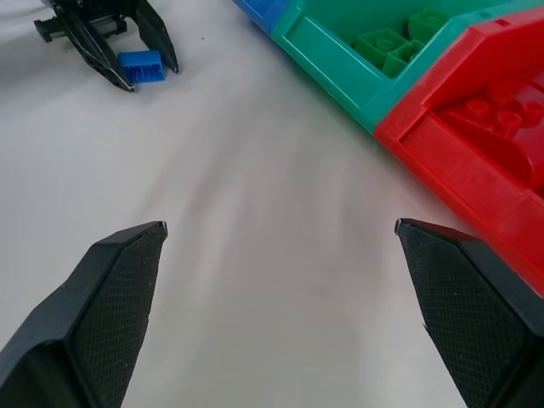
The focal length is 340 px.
- Quick one: depth of the spot at pixel (224,59)?
- 293 millimeters
- From where this photo was taken, how far away is the spot at pixel (132,84)?
- 245 millimeters
- Estimate how far from the lens the spot at pixel (469,222) is.
- 164 millimeters
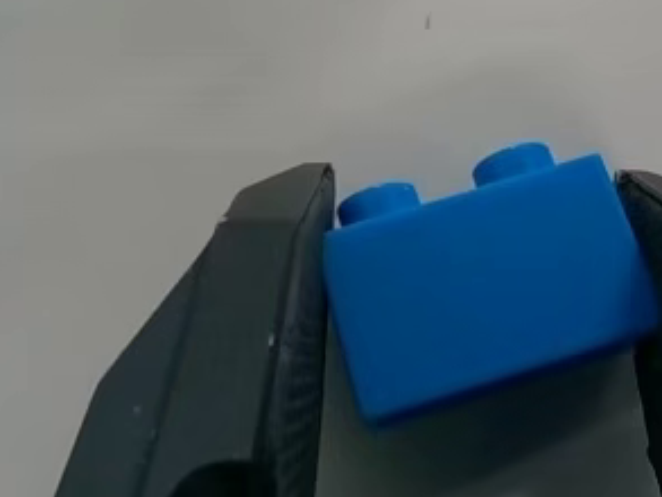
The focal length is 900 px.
- Quick one: depth of the spot at pixel (308,193)?
- 92 millimeters
- From where this photo was taken, how far away is the spot at pixel (511,265)?
- 90 millimeters
- Estimate how far from the lens the spot at pixel (310,391) is.
- 88 millimeters
